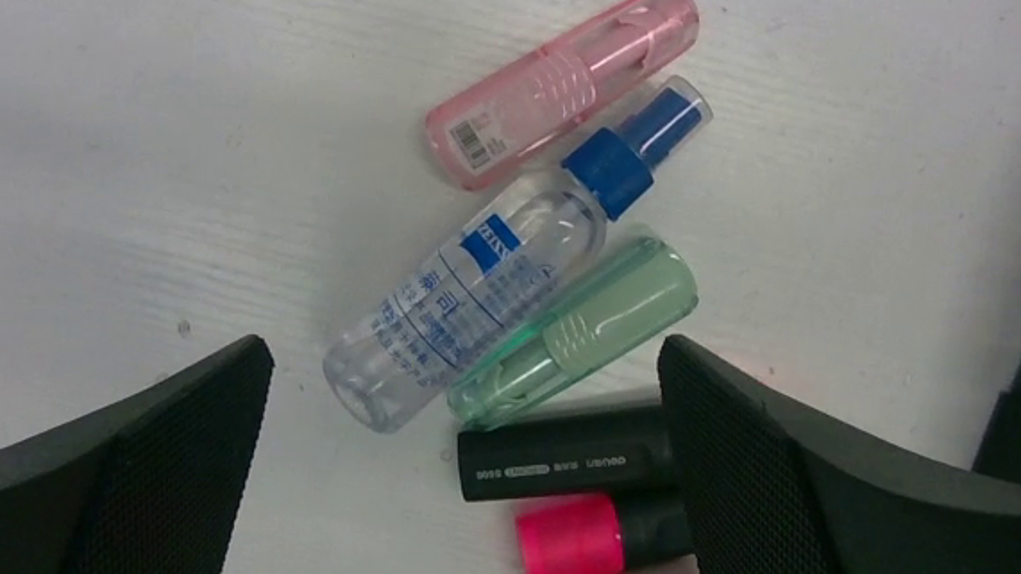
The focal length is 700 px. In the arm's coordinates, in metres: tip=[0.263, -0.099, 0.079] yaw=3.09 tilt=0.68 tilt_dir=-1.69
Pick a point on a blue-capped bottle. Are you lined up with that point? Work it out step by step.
Blue-capped bottle: pixel (492, 276)
Spot straight below the gripper: (453, 334)
Gap right in the picture ≈ 0.010 m
Gap up in the picture ≈ 0.016 m
Picture right, in the arm's axes = (cos(yaw), sin(yaw)) = (cos(3.09), sin(3.09)) = (-0.999, 0.052)
Picture up, in the arm's axes = (-sin(yaw), cos(yaw)) = (-0.052, -0.999)
Move = gap right · picture right + gap up · picture up = 0.010 · (-0.999, 0.052) + 0.016 · (-0.052, -0.999) = (-0.011, -0.015) m
Goal = tip + move = (0.263, -0.099) + (-0.011, -0.015) = (0.252, -0.114) m
Distance to move = √((-0.011)² + (-0.015)²) = 0.019 m
Lined up (within 0.02 m)? 0.019 < 0.02, so yes
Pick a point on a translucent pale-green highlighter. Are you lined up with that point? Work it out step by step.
Translucent pale-green highlighter: pixel (639, 292)
Spot straight below the gripper: (453, 334)
Gap right in the picture ≈ 0.056 m
Gap up in the picture ≈ 0.008 m
Picture right, in the arm's axes = (cos(yaw), sin(yaw)) = (cos(3.09), sin(3.09)) = (-0.999, 0.052)
Picture up, in the arm's axes = (-sin(yaw), cos(yaw)) = (-0.052, -0.999)
Move = gap right · picture right + gap up · picture up = 0.056 · (-0.999, 0.052) + 0.008 · (-0.052, -0.999) = (-0.056, -0.005) m
Goal = tip + move = (0.263, -0.099) + (-0.056, -0.005) = (0.207, -0.104) m
Distance to move = √((-0.056)² + (-0.005)²) = 0.056 m
Lined up (within 0.02 m)? 0.056 ≥ 0.02, so no
